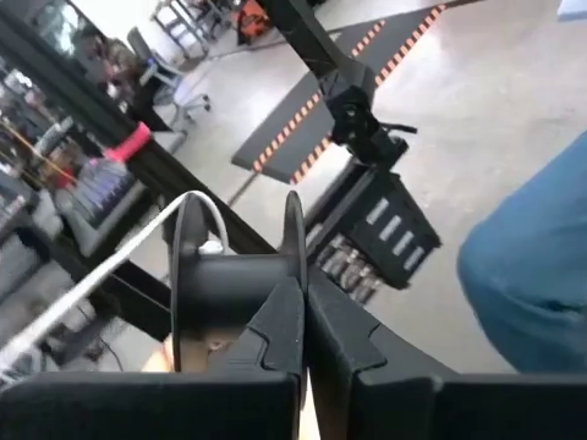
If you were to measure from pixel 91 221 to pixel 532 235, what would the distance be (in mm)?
838

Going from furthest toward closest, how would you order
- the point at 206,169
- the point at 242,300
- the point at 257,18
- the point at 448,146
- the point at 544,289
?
the point at 257,18, the point at 206,169, the point at 448,146, the point at 544,289, the point at 242,300

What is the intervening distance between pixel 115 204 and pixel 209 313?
32.84 inches

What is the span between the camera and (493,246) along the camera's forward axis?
53.6 cm

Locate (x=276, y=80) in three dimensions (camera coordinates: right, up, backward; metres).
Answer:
(-0.147, 1.207, -3.419)

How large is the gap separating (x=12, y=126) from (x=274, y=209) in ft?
8.575

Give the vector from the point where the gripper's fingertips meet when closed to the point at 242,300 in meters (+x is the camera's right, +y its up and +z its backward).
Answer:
(-0.019, -0.004, -0.011)

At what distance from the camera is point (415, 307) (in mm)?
1251

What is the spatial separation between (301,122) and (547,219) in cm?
220.1

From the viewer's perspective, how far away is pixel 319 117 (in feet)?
8.111

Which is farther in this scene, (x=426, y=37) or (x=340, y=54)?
(x=426, y=37)

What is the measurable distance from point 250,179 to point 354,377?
8.251ft

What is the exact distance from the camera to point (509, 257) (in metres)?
0.518

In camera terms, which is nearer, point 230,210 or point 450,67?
point 230,210

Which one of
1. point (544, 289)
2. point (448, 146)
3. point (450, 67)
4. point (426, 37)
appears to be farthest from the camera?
point (426, 37)

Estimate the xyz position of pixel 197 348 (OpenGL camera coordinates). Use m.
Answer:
(-0.029, -0.039, -0.119)

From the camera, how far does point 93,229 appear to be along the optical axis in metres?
0.865

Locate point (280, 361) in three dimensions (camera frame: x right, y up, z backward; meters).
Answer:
(-0.002, -0.021, -0.060)

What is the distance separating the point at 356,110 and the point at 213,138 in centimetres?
312.1

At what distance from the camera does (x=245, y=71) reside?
4220mm

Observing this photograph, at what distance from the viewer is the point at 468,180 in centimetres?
148.0

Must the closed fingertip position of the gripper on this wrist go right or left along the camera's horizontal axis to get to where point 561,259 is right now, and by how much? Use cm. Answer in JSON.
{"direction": "right", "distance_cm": 31.5}

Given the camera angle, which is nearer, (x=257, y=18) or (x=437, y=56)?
(x=437, y=56)

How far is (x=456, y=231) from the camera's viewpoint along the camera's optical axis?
1367mm

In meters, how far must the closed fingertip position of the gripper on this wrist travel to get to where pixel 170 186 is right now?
0.385

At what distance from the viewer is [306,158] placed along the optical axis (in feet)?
7.400

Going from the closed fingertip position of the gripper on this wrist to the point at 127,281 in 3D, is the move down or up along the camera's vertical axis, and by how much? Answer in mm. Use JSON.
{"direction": "down", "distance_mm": 133}
